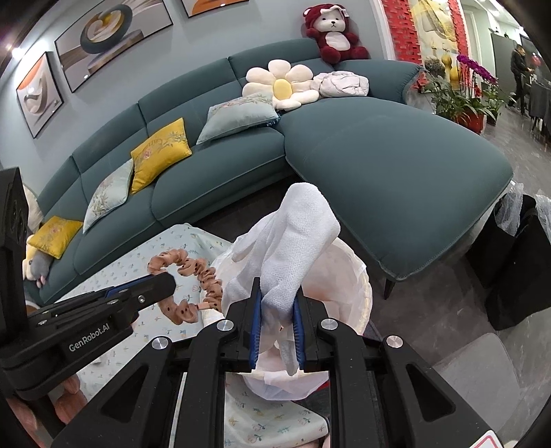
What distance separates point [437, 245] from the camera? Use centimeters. Point [437, 245] sits about 38.5cm away.
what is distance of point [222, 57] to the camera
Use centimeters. 114.5cm.
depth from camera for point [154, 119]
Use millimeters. It's about 1154mm away.
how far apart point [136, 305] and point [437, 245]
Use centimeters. Around 53.1cm, point to point.
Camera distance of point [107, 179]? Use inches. Point [107, 179] sits about 39.1in away.
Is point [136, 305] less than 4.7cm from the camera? no
